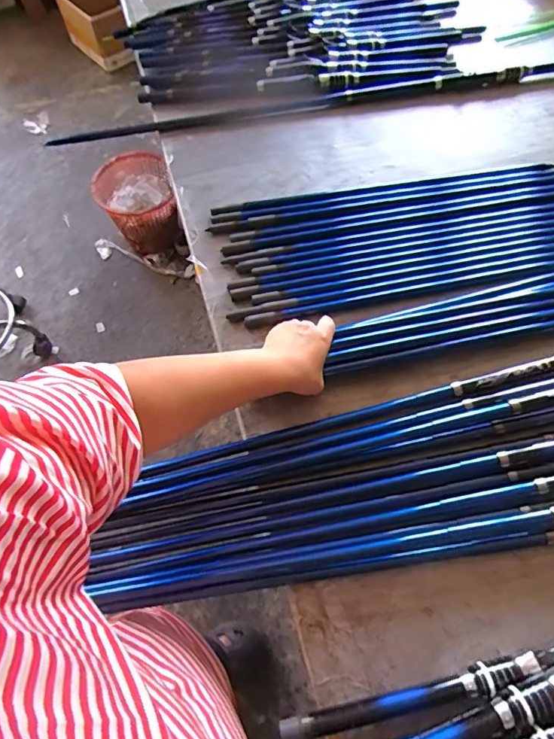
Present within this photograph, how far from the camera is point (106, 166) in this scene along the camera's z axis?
4.639 feet

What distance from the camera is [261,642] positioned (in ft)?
3.626

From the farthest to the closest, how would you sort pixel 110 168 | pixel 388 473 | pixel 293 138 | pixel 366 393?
pixel 110 168
pixel 293 138
pixel 366 393
pixel 388 473

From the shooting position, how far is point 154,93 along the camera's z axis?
0.807 meters

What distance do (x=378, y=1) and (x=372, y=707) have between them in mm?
1206

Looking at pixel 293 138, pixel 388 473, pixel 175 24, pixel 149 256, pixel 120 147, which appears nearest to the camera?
pixel 388 473

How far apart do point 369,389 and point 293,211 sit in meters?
0.299

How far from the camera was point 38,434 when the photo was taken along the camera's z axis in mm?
271

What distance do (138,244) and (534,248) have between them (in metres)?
1.218

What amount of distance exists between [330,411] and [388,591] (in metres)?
0.209

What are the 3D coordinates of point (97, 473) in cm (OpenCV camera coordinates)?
(-11.8, 6.8, 30.6)

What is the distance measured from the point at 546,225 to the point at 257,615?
106.6cm

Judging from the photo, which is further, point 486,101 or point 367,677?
point 486,101

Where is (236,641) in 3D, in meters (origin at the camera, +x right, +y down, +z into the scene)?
(-0.094, 0.628, 1.099)

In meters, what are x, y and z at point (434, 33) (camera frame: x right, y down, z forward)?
(0.308, -0.659, 0.895)

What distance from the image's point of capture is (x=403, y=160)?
77.2 centimetres

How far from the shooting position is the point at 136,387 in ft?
1.273

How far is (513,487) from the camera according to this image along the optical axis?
1.704ft

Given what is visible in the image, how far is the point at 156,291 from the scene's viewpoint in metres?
1.547

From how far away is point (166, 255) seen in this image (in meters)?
1.579

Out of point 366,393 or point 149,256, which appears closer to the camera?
point 366,393

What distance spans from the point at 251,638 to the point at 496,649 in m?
0.774
